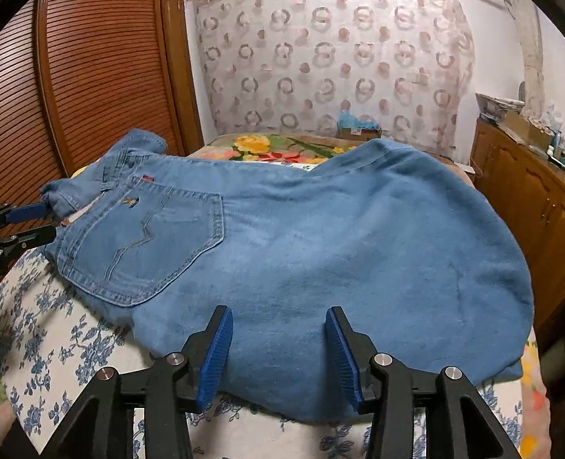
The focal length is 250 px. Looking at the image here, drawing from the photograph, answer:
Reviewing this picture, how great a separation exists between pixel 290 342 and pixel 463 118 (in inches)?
88.35

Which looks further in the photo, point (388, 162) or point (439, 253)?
point (388, 162)

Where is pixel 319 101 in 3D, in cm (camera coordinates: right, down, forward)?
(30.5, -106.1, 184.9)

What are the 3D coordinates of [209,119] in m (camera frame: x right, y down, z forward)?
(-0.711, -1.097, 2.219)

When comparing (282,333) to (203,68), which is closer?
(282,333)

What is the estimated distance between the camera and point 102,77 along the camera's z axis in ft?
2.330

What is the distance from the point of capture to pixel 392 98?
1633mm

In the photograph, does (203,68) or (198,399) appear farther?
(203,68)

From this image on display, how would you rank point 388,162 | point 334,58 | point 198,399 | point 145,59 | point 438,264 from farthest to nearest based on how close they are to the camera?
1. point 334,58
2. point 145,59
3. point 388,162
4. point 438,264
5. point 198,399

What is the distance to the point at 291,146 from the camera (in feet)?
4.235

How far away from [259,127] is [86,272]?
2163 millimetres

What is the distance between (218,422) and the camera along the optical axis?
131 mm

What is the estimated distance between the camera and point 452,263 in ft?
0.614

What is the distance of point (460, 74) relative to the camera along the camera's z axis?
50.40 inches

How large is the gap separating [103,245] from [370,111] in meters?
2.029

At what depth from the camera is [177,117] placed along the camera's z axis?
129.0 cm

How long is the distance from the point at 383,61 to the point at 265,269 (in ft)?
6.677

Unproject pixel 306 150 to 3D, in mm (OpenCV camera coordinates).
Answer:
(124, -409, 1241)

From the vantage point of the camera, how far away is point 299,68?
1725 millimetres

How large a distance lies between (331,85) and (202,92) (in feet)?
3.936

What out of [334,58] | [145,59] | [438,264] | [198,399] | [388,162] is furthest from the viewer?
[334,58]

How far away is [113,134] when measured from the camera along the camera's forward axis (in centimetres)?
86.9

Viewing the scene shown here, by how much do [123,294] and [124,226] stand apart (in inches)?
3.88
